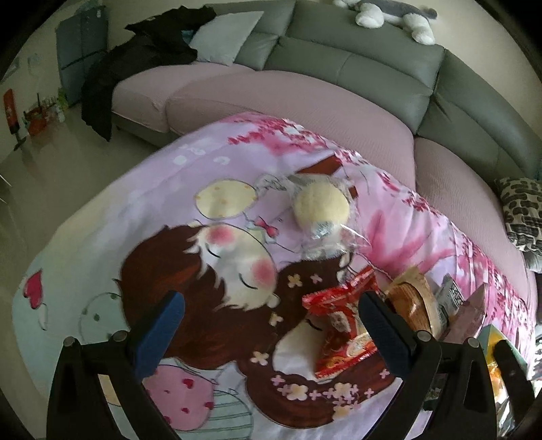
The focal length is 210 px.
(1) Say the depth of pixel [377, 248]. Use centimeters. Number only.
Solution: 21.9
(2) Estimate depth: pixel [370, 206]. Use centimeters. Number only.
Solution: 25.0
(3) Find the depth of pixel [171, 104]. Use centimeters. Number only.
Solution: 53.2
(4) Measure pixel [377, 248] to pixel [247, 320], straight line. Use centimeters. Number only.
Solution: 16.4
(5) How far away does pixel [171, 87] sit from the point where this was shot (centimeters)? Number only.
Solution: 55.4
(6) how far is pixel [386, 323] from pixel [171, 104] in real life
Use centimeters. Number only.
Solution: 74.8
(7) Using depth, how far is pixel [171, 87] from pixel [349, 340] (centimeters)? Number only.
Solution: 84.7
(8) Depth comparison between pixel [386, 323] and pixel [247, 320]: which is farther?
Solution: pixel [247, 320]
